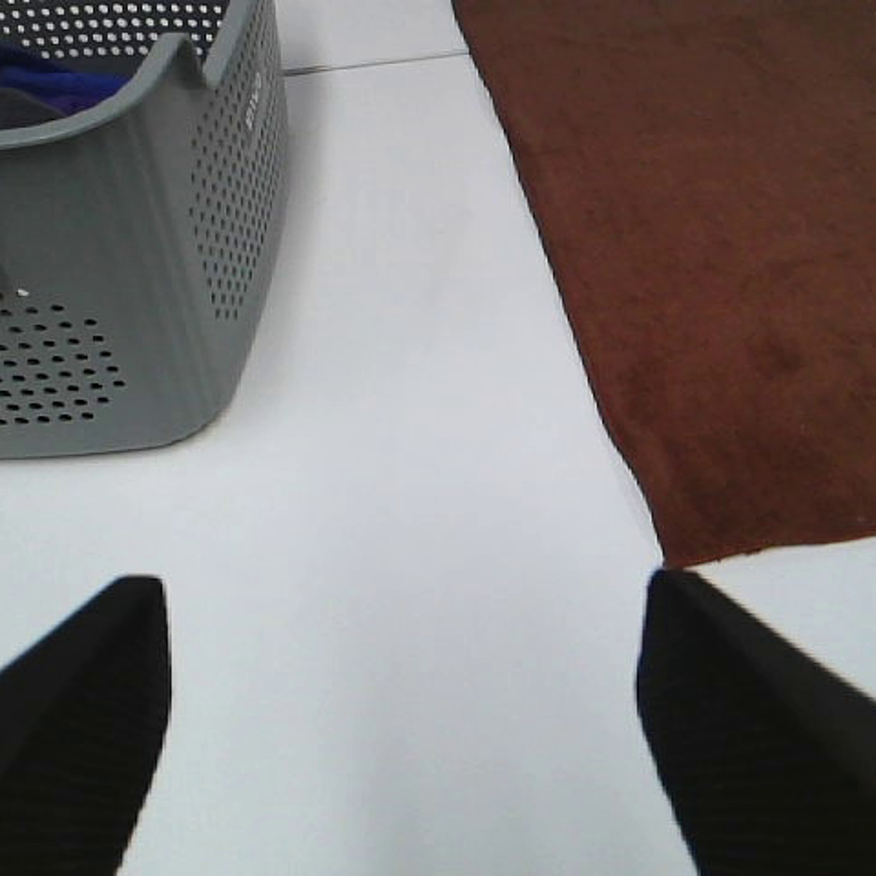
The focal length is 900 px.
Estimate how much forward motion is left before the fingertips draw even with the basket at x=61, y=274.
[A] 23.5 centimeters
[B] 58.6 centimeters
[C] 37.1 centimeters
A
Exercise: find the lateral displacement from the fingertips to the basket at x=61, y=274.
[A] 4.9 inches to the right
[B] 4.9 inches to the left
B
